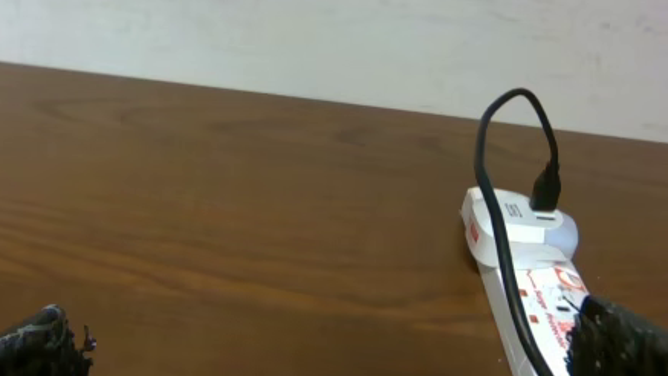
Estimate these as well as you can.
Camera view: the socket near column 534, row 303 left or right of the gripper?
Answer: Right!
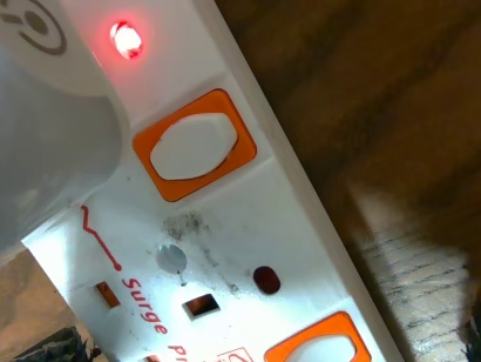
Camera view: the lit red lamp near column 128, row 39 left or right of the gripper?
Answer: Left!
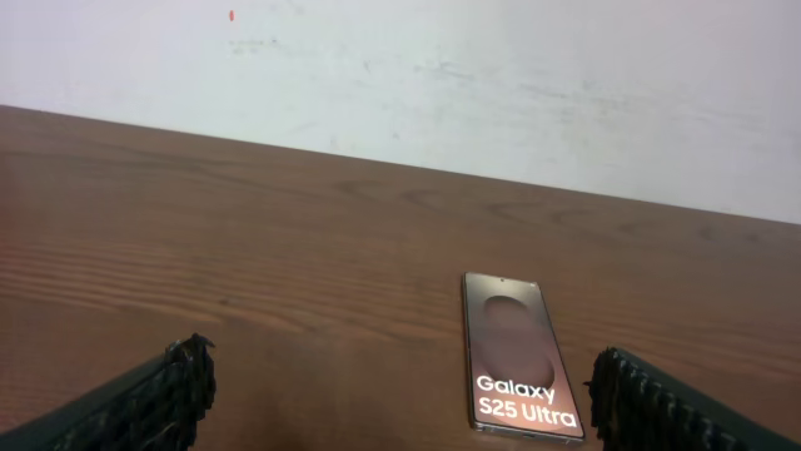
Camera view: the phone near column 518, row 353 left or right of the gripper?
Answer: Right!
